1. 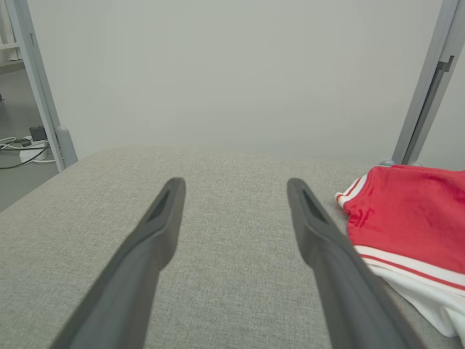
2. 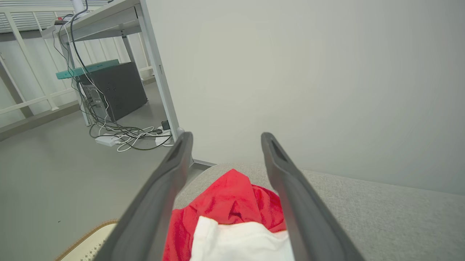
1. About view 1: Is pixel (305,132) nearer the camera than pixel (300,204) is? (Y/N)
N
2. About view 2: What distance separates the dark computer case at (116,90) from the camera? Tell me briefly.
1542 mm from the camera.
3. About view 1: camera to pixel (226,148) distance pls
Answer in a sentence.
It's 743 mm away.
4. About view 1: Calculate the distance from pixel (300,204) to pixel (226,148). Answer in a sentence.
The distance is about 661 mm.
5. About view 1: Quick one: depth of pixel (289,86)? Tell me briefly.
Depth: 624 mm.
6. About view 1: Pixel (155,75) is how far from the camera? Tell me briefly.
Around 683 mm.
